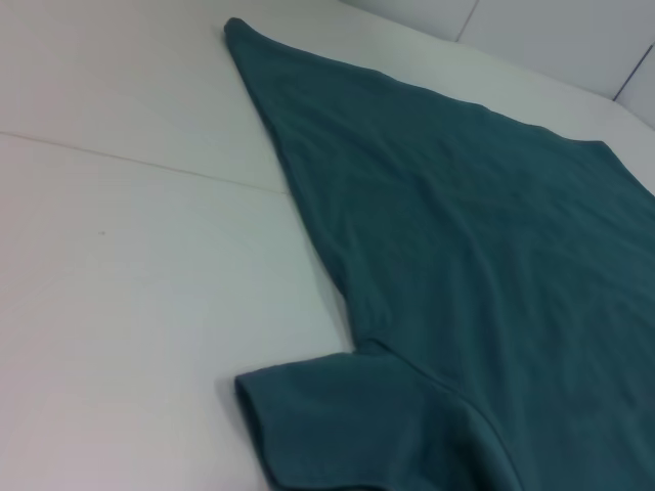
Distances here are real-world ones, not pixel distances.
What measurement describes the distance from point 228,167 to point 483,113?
416 mm

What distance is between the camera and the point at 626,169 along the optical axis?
2.496 ft

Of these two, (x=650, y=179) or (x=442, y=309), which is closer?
(x=442, y=309)

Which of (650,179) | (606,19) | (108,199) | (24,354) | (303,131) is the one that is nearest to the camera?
(24,354)

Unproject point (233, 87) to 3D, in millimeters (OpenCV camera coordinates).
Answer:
(-70, -131, 501)

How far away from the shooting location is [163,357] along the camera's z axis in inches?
9.94

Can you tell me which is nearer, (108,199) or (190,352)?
(190,352)

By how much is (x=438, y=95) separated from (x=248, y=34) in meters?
0.232

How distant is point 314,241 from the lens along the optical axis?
0.367 meters

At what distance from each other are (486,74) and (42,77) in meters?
0.678

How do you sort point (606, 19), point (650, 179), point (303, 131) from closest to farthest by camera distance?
1. point (303, 131)
2. point (650, 179)
3. point (606, 19)

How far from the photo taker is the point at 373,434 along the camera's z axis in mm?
266

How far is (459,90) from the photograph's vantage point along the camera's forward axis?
777 millimetres

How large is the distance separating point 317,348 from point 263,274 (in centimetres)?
5.2

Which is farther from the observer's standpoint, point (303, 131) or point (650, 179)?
point (650, 179)

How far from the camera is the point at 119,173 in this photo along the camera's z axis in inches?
13.52

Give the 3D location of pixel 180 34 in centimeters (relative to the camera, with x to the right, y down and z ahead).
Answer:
(-12.2, -18.8, 54.7)

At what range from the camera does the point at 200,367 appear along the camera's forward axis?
0.256 metres

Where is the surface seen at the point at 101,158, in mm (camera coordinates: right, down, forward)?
(-121, -51, 347)

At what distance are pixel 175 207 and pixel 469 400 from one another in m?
0.181

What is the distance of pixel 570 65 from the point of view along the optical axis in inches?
42.86

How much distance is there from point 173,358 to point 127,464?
0.052 metres

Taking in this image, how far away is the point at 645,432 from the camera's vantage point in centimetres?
34.3
